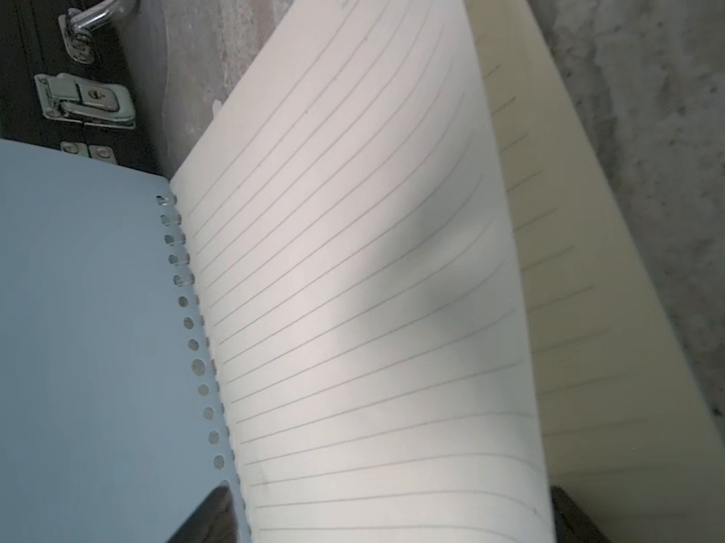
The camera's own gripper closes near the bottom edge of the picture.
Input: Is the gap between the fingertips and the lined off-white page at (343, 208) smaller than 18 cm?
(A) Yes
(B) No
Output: A
